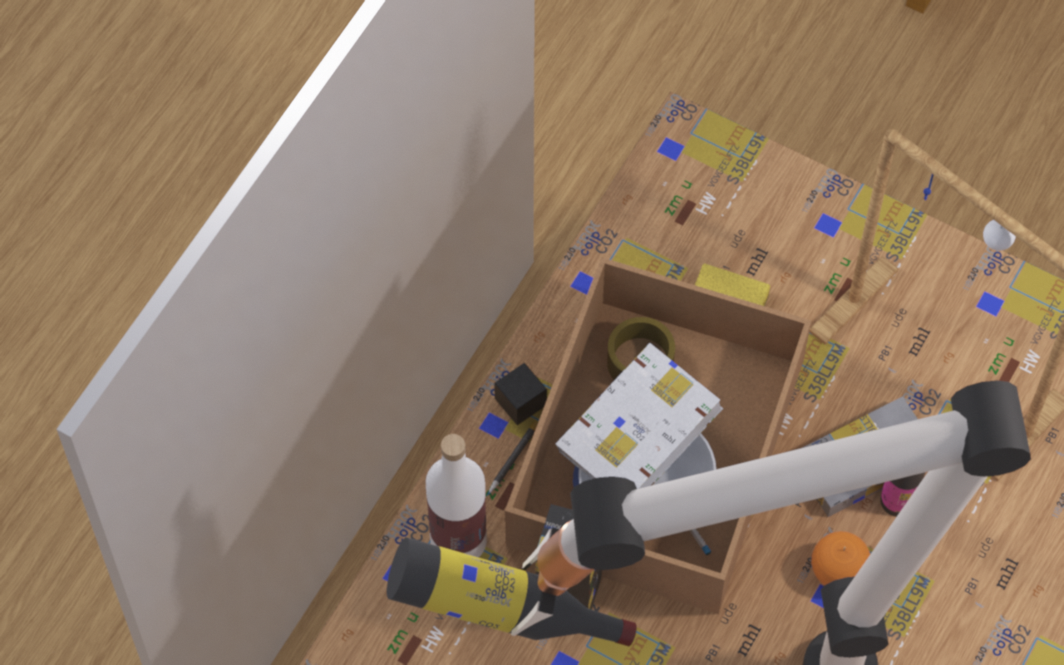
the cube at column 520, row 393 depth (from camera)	12.1 feet
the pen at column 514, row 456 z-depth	12.1 feet
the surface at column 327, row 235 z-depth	11.9 feet
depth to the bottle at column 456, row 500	11.3 feet
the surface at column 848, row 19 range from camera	16.2 feet
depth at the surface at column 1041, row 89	16.0 feet
